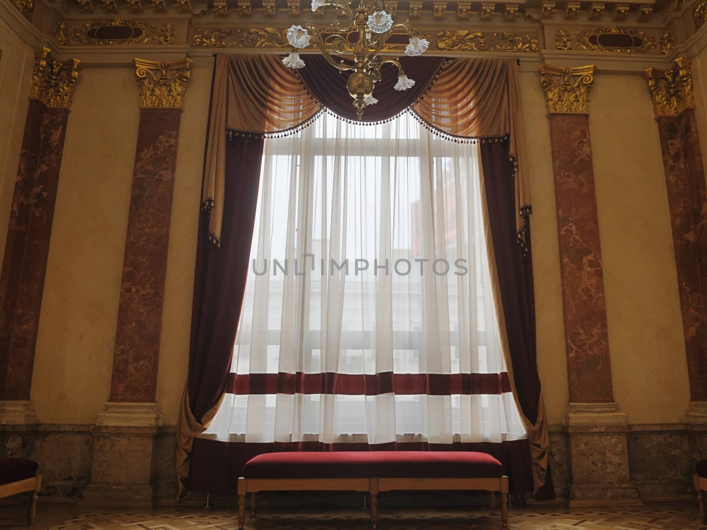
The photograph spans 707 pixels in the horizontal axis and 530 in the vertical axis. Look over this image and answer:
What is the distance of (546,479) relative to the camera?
14.5 ft

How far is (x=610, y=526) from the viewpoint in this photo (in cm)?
379

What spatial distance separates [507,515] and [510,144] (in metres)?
3.12

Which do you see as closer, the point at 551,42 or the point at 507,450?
the point at 507,450

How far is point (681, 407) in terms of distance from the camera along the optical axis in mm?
4642

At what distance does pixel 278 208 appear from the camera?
494cm

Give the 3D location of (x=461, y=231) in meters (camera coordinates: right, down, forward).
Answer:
(0.99, -0.31, 4.89)

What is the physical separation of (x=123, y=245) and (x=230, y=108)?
1596 millimetres

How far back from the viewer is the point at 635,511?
4.19 meters

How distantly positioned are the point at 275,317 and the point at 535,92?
3.32m

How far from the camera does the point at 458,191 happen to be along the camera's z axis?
4.95m

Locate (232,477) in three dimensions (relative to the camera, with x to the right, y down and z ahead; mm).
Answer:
(-985, 1741, 4388)

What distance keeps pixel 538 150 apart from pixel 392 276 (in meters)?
1.87

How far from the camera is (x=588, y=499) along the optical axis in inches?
171

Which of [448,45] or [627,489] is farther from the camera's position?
[448,45]

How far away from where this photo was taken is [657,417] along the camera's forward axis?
4624 mm

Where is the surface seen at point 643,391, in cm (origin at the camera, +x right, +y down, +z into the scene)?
(254, 111, 467)

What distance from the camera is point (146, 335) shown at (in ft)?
15.3

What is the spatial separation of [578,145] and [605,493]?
3.07m

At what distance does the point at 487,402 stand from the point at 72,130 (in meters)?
4.58
